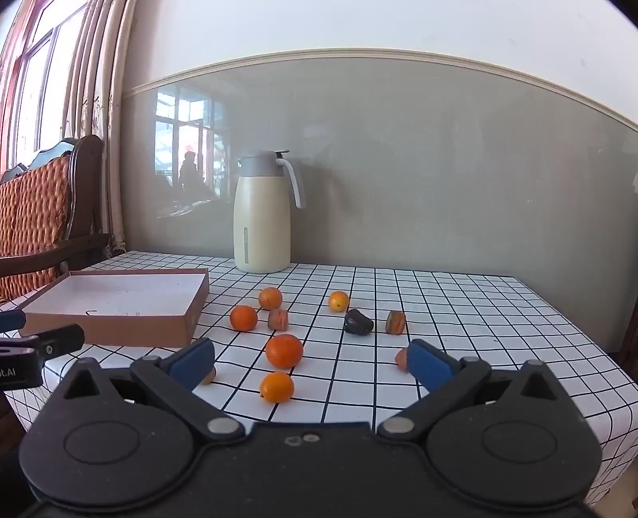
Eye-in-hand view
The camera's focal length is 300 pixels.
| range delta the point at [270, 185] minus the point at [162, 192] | -195 millimeters. |
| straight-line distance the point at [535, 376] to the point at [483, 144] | 746 millimeters. |
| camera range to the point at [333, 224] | 747 millimeters. |
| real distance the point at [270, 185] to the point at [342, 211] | 202 millimeters. |
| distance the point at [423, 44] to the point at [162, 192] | 873 millimeters. |
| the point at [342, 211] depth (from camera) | 733 millimeters. |
